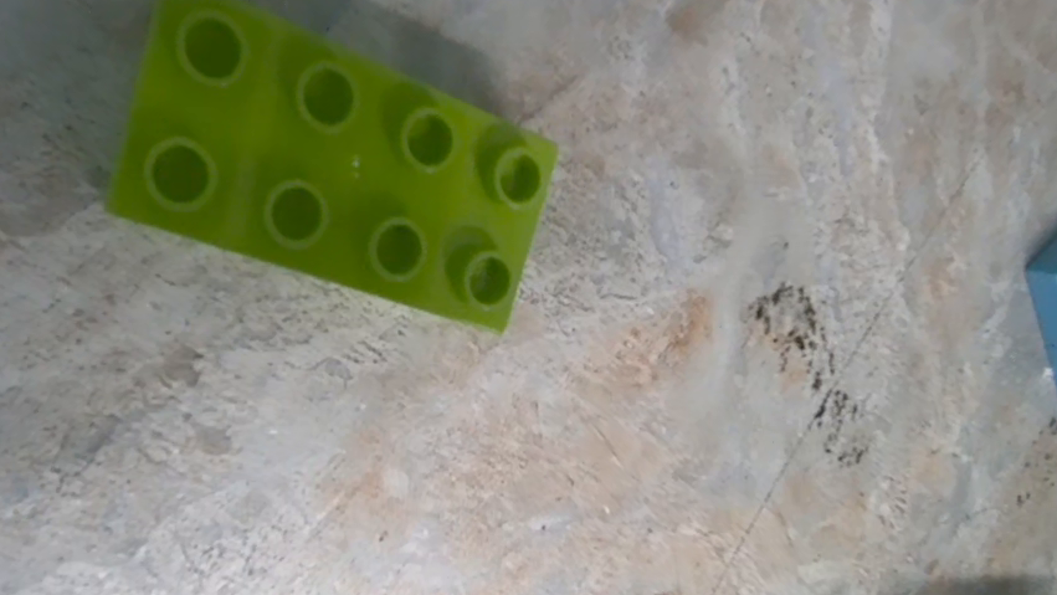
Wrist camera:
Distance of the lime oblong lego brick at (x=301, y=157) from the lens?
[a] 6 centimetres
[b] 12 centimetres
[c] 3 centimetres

[b]

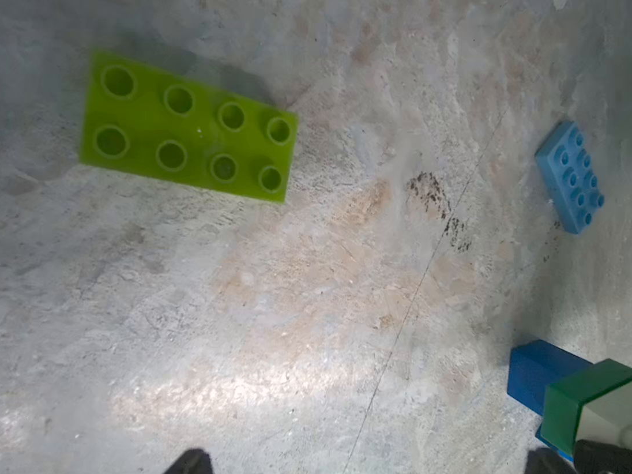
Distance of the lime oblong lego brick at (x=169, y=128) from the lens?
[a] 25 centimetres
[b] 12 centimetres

[b]

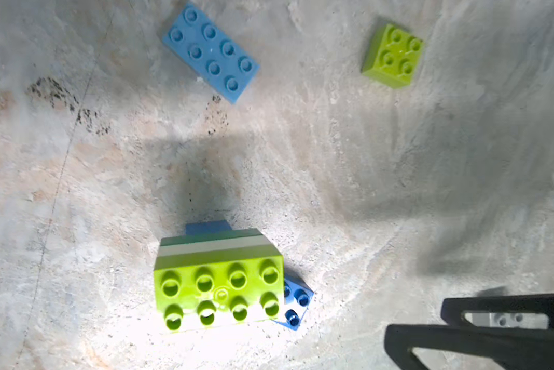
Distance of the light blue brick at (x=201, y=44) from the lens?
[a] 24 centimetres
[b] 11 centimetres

[a]

